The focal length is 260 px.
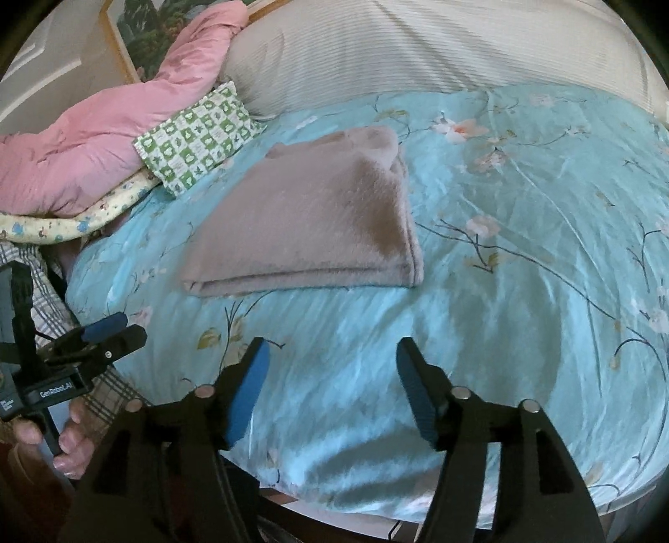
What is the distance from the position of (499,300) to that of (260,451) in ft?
0.613

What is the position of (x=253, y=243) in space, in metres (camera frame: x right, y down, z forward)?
(-0.065, -0.027, 0.208)

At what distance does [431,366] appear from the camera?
0.087 m

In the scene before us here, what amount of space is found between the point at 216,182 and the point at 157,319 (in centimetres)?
38.1

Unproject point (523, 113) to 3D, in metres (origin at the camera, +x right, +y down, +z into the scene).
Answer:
(0.340, -0.286, 0.287)

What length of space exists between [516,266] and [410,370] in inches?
4.59

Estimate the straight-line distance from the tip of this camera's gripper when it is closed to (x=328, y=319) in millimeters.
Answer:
47

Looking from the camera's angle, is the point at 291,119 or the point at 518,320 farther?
the point at 291,119

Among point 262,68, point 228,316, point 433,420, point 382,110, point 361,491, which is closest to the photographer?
point 433,420

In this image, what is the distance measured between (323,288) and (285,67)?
0.671 metres

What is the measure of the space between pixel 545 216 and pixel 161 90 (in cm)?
79.2

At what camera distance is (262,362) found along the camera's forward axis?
0.103m

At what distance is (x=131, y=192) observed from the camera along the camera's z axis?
19.15 inches

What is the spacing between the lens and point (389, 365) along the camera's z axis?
0.144 m

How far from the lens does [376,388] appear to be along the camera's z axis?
0.138 m

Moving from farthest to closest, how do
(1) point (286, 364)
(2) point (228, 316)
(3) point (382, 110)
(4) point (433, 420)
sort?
1. (3) point (382, 110)
2. (2) point (228, 316)
3. (1) point (286, 364)
4. (4) point (433, 420)

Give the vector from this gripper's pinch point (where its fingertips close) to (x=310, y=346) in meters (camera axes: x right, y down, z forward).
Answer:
(-0.014, 0.012, 0.038)

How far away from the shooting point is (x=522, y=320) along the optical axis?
117mm

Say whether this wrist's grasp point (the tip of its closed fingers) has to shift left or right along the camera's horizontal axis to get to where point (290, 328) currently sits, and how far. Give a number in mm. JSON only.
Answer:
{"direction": "left", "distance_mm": 30}

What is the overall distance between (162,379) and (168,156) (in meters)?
0.536

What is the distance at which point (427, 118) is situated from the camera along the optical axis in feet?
1.257

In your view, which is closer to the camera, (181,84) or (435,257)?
(435,257)

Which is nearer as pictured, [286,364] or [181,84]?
[286,364]

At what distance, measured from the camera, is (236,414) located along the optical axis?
69mm

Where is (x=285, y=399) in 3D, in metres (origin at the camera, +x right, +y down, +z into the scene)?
(-0.030, 0.081, 0.153)

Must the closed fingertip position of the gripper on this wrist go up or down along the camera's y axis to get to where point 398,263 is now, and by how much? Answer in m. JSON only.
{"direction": "up", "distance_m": 0.044}

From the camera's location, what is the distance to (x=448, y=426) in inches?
2.50
